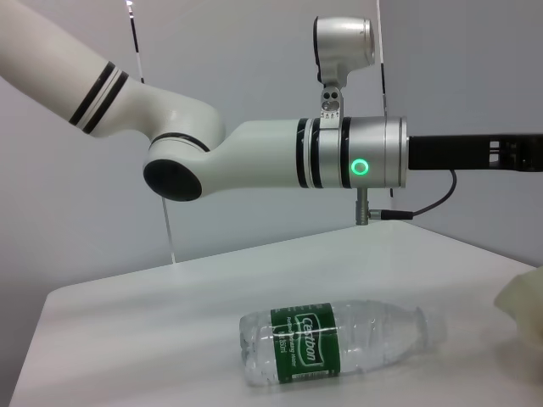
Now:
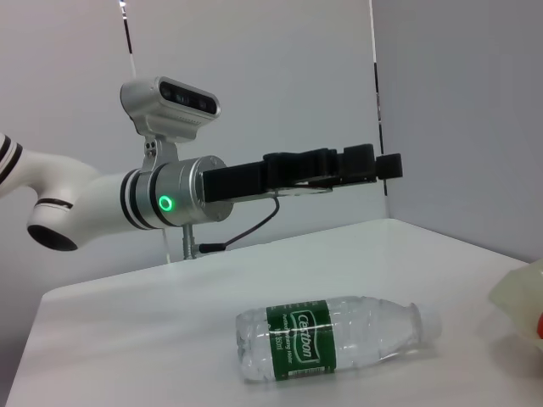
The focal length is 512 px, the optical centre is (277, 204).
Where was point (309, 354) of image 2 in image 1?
[313, 358]
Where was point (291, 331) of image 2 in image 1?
[295, 334]
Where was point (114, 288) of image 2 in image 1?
[119, 287]
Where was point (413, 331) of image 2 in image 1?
[418, 336]
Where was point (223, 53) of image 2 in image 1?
[230, 53]
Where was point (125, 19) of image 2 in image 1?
[132, 18]
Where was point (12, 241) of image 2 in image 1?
[17, 239]
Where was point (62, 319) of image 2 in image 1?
[66, 318]
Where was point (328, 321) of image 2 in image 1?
[333, 325]
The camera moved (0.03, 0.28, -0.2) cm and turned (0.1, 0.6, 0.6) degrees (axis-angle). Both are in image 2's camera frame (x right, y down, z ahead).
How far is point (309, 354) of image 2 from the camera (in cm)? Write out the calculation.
Match in image 1: (313, 358)
Lens distortion: small
Without the rotation = (313, 358) rotated by (-0.1, -0.6, -0.6) degrees = (309, 359)
Shift in y = 359 − 354 = 5 px, too small to triangulate
Estimated depth ≈ 42.9 cm
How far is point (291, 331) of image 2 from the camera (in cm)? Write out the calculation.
Match in image 1: (295, 334)
Lens distortion: small
Without the rotation = (295, 334) rotated by (-0.1, -0.6, -0.6) degrees = (291, 335)
Shift in y = 335 − 331 = 4 px, too small to triangulate
Estimated depth ≈ 43.3 cm
